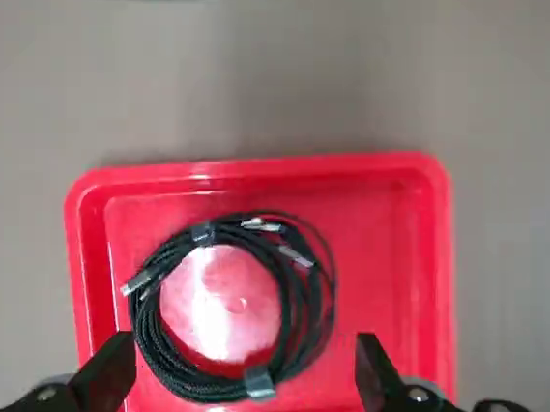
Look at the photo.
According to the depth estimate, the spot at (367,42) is 36.0 centimetres from the camera.
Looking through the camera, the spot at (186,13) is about 35.0 centimetres away.
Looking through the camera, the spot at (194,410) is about 36.3 centimetres away.
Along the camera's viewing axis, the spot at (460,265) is 37.7 centimetres out.
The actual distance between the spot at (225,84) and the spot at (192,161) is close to 7.9 centimetres.
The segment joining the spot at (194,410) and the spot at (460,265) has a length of 30.3 centimetres.
